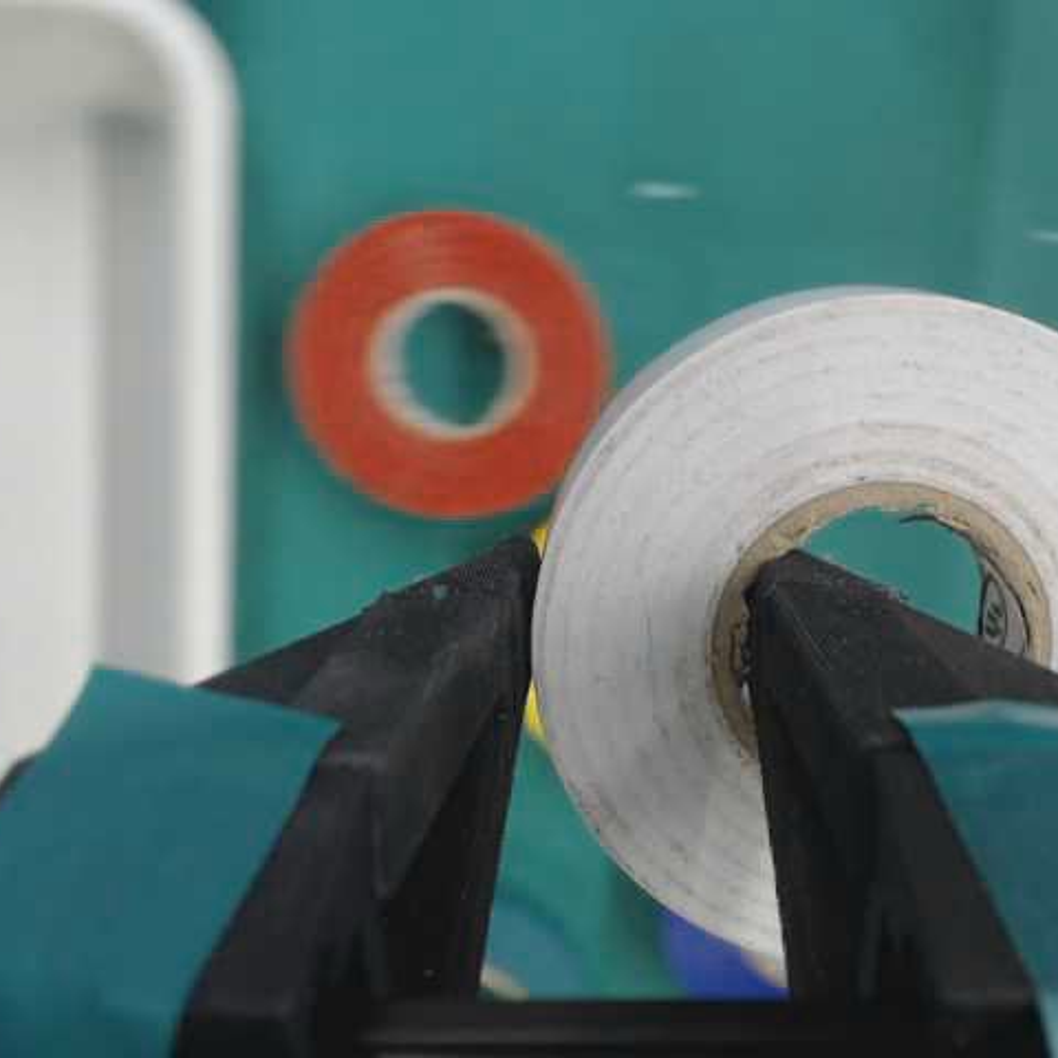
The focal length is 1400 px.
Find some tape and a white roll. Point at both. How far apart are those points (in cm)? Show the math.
Tape: at (411, 461), depth ≈ 34.6 cm
White roll: at (818, 406), depth ≈ 14.3 cm
Offset in the image plane ≈ 7.1 cm
Depth offset = 34.6 - 14.3 = 20.3 cm
Distance = √(offset in the image plane² + depth offset²) = √(7.1² + 20.3²) = 21.5 cm
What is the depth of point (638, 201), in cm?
36.2
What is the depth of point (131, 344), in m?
0.364
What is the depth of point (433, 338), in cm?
36.0
